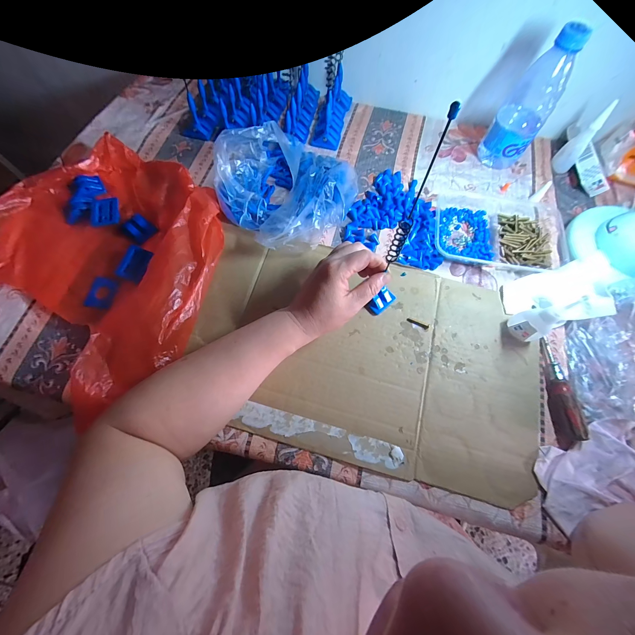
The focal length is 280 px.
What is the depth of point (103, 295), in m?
0.356
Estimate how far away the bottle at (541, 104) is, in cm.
39.0
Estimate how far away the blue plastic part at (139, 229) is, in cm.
38.5
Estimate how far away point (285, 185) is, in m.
0.349
